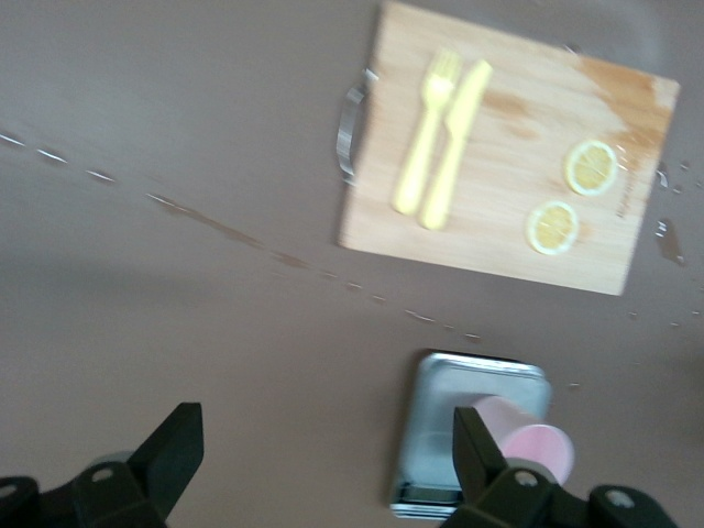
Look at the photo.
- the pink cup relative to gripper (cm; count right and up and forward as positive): (15.5, -10.2, 20.3)
